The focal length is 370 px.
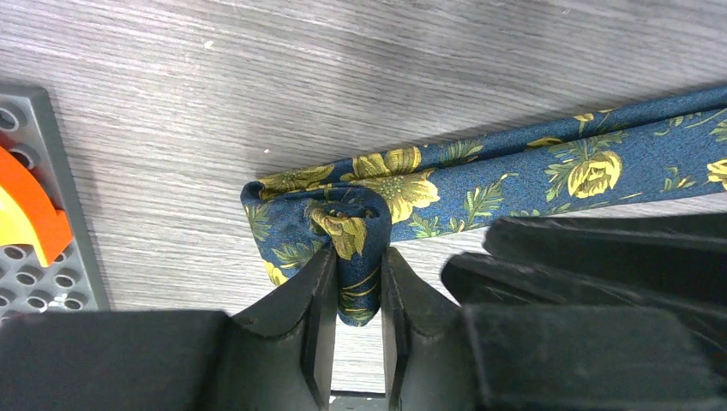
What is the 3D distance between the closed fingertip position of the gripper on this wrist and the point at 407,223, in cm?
3.4

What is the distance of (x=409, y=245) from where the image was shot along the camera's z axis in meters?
0.20

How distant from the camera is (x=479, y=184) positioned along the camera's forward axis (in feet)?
0.53

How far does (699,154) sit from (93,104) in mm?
256

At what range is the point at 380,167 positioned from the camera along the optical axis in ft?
0.53

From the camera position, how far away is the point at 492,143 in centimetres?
15.9

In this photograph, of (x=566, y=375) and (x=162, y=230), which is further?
(x=162, y=230)

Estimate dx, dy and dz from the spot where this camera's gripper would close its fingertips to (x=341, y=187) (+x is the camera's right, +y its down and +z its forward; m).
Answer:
(-0.007, -0.027, 0.007)

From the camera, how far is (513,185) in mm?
162

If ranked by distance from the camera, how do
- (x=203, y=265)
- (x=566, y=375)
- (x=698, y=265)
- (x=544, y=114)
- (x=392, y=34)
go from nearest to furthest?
(x=566, y=375) → (x=698, y=265) → (x=392, y=34) → (x=544, y=114) → (x=203, y=265)

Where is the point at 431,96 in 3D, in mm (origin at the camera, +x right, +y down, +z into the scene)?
(28, -46, 151)

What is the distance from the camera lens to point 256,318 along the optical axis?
75 mm

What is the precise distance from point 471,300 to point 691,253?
0.05 metres

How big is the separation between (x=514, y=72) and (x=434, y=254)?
0.10 meters

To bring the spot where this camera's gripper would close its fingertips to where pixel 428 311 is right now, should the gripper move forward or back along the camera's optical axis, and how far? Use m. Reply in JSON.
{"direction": "back", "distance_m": 0.069}

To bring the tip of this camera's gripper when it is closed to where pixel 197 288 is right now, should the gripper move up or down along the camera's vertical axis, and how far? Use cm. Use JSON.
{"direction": "down", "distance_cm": 2.6}

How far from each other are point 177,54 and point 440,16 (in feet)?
0.32

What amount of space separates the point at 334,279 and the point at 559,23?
0.417 ft

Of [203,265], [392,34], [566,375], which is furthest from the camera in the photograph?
[203,265]

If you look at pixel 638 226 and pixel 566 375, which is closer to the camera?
pixel 566 375

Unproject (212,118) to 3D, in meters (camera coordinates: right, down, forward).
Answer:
(-0.061, -0.036, 0.149)

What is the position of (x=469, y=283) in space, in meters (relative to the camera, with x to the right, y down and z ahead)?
(0.029, 0.020, 0.100)

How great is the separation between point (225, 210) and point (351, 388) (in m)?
0.17

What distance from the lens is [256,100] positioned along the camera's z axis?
146 millimetres

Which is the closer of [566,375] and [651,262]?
[566,375]

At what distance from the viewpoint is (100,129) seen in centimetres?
14.7

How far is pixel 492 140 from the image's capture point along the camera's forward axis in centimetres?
15.9
